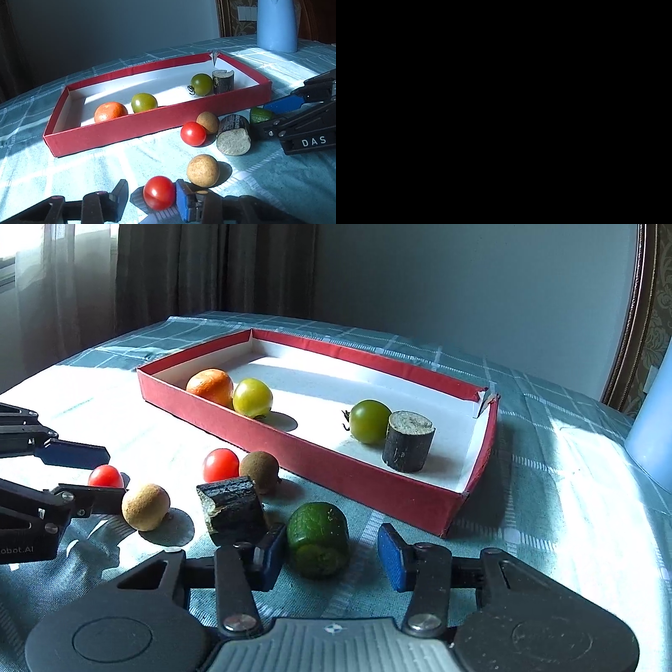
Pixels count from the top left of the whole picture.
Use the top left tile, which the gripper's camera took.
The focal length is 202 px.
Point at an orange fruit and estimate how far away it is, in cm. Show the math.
Position in the image: (110, 111)
Endpoints: (93, 116), (124, 106)
Apparent span = √((124 − 93)² + (116 − 106)²) = 33 px
True span ≈ 4.1 cm
Depth = focal length × true span / apparent span = 202 × 4.1 / 33 = 25.1 cm
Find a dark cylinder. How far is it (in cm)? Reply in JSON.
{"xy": [223, 81], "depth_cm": 28.2}
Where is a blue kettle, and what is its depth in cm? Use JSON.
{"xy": [276, 18], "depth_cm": 45.6}
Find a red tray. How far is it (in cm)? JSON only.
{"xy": [115, 132], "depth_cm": 23.2}
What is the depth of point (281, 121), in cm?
15.8
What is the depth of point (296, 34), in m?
0.474
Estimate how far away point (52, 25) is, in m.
0.966
